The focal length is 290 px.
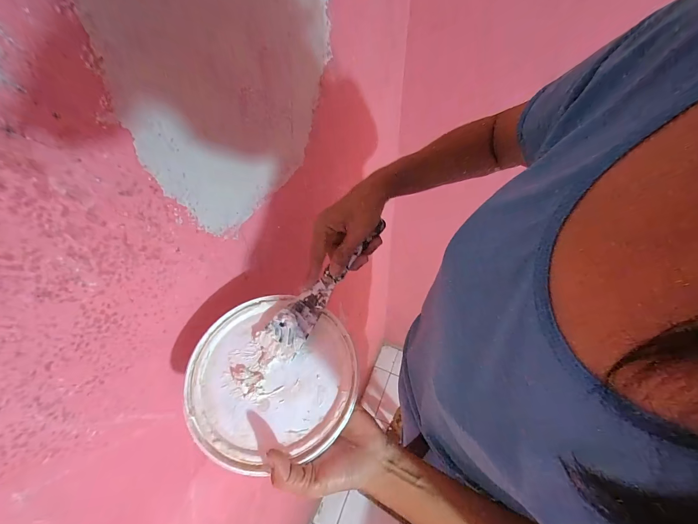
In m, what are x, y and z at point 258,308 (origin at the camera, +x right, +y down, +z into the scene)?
(-0.110, 0.057, 0.359)

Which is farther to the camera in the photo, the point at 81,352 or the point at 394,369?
the point at 394,369

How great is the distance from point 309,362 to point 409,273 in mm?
1482

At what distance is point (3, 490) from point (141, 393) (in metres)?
0.113

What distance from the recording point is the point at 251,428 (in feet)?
0.955

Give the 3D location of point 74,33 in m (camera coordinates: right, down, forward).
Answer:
(-0.186, -0.155, 0.200)

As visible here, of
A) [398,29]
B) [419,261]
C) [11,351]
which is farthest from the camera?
[419,261]

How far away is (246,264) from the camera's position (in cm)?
44.4

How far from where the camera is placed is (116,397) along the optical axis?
12.24 inches

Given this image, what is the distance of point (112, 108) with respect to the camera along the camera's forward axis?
0.752 feet

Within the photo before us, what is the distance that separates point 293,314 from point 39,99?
264mm

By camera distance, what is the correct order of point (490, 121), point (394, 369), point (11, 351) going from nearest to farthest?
1. point (11, 351)
2. point (490, 121)
3. point (394, 369)

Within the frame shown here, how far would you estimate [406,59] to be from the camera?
76.6 cm

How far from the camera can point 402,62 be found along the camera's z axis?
0.758 meters

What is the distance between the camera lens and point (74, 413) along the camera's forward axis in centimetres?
27.6

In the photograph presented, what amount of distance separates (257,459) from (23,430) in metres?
0.192

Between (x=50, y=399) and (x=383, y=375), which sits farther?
(x=383, y=375)

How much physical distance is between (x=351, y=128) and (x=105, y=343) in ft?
2.246

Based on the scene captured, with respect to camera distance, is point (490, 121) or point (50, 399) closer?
point (50, 399)

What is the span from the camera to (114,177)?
0.248m

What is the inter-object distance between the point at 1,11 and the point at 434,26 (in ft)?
2.775

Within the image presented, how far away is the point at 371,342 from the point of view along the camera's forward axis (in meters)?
2.090

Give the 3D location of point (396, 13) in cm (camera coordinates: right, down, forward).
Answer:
(10.3, -53.6, 63.7)
